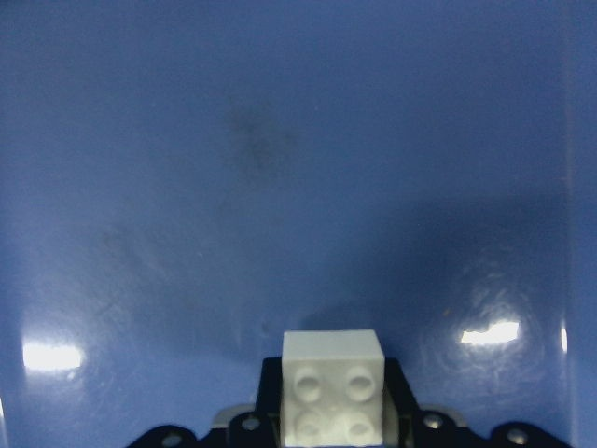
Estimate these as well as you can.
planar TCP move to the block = left by 0.002 metres; up by 0.014 metres
